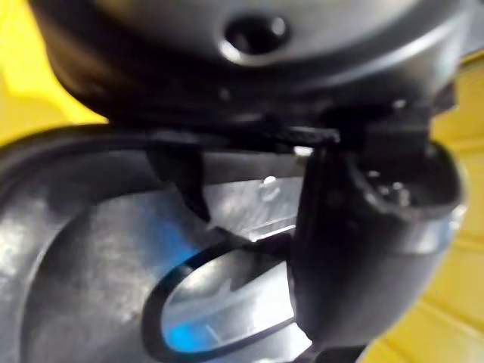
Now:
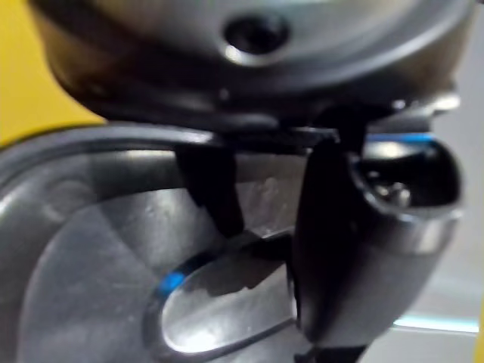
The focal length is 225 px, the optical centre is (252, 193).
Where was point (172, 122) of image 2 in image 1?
on the gripper
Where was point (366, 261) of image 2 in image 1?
on the gripper
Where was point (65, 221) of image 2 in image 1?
moved
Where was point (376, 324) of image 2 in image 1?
on the gripper
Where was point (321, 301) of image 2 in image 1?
on the gripper
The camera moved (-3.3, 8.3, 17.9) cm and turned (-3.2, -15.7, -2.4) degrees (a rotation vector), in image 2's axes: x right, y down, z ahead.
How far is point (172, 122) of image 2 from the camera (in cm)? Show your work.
Match in image 1: it moves with the camera, so can't triangulate
Estimated depth ~ 5.1 cm
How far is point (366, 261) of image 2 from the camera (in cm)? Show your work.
Match in image 1: it moves with the camera, so can't triangulate
Estimated depth ~ 4.1 cm
